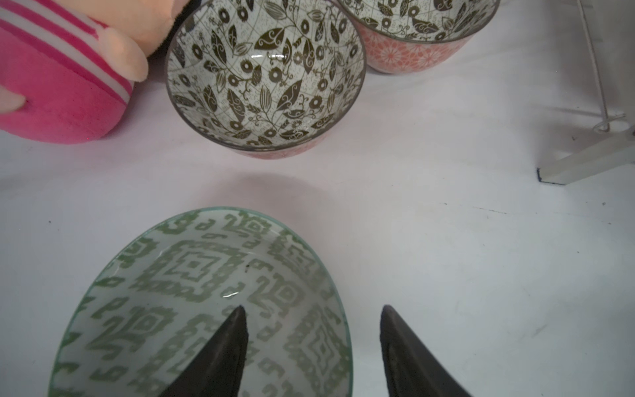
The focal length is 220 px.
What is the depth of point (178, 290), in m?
0.134
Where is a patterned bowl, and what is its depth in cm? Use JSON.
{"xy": [285, 292], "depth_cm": 14.3}
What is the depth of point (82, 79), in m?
0.138
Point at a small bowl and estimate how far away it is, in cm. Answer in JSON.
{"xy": [440, 28], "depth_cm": 19.1}
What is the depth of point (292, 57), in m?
0.178
